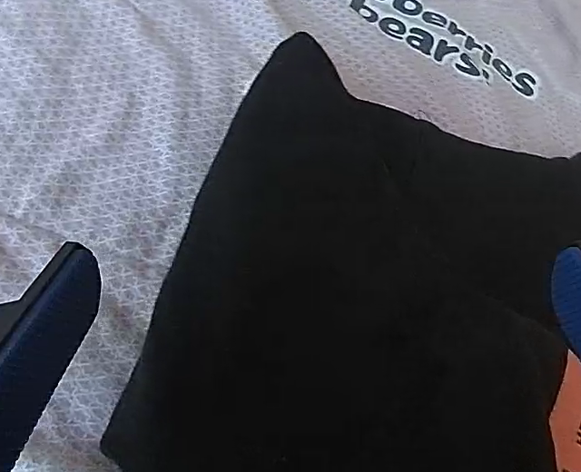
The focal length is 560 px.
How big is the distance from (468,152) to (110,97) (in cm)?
17.3

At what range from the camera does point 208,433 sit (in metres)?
0.139

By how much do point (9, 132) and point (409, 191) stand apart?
164 millimetres

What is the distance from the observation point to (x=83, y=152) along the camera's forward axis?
20.1 centimetres

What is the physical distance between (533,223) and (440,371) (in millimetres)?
119

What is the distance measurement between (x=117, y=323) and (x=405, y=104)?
0.623ft

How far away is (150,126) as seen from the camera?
0.216 m

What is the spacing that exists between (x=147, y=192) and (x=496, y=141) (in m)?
0.202

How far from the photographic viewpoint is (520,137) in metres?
0.315

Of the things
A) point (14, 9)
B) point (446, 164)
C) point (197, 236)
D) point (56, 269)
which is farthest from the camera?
point (446, 164)

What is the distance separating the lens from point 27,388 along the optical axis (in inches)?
3.33

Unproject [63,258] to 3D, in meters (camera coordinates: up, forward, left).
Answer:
(-0.006, 0.104, 0.044)

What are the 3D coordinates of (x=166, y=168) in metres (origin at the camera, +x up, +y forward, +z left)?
(0.025, 0.210, 0.047)

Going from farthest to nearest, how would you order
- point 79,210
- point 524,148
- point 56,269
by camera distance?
point 524,148 > point 79,210 > point 56,269

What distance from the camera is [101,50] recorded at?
223 millimetres

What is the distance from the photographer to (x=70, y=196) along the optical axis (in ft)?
0.622

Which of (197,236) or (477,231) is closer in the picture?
(197,236)

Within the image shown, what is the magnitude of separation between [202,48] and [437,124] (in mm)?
130

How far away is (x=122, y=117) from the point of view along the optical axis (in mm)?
214

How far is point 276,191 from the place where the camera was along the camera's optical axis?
17.1 cm

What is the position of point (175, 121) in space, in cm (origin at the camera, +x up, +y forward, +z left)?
(4.5, 22.1, 4.7)

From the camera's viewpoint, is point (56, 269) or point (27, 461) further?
point (27, 461)

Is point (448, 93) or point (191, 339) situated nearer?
point (191, 339)
